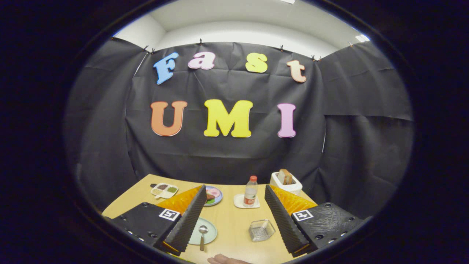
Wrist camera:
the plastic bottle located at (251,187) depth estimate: 0.474 meters
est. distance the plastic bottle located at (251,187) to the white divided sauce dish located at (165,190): 0.524 meters
